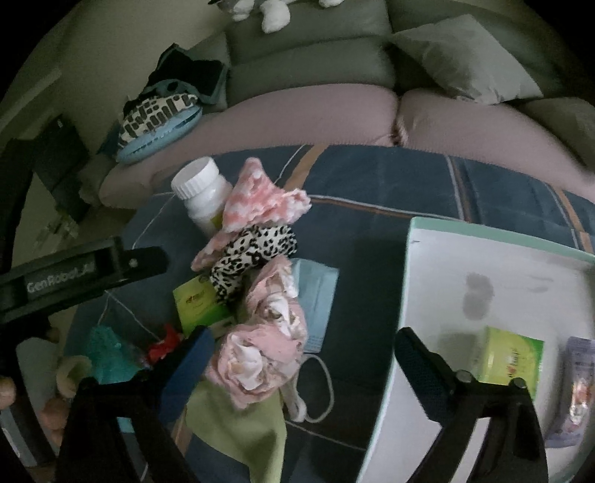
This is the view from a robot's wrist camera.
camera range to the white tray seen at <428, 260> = 17.7 centimetres.
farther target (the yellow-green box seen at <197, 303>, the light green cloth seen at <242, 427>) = The yellow-green box.
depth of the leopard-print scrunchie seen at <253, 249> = 17.4 centimetres.
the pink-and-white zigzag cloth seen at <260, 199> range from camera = 20.7 centimetres.
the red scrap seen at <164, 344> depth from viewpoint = 17.3 centimetres.
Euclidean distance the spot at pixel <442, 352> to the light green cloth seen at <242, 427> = 15.1 centimetres.
